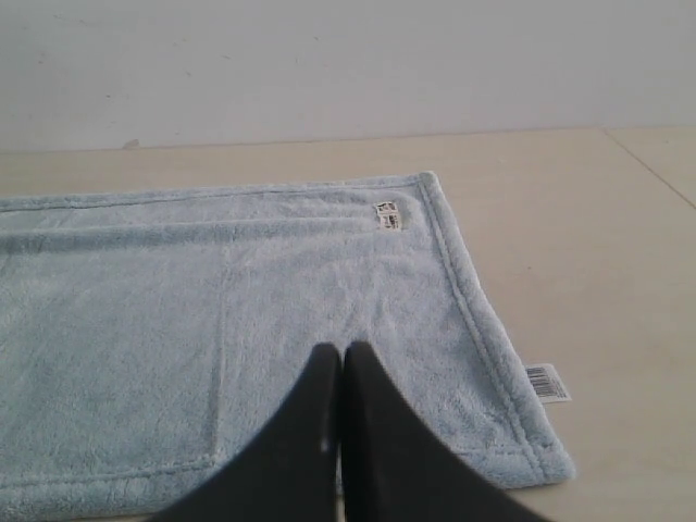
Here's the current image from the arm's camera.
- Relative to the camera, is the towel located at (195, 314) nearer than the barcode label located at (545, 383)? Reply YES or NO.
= NO
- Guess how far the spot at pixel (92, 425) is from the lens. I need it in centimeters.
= 32.2
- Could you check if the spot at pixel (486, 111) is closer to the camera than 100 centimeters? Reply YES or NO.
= YES
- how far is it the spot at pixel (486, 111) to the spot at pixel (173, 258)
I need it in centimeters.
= 42.8
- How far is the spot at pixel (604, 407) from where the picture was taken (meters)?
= 0.327
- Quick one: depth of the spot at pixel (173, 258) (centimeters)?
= 46.4
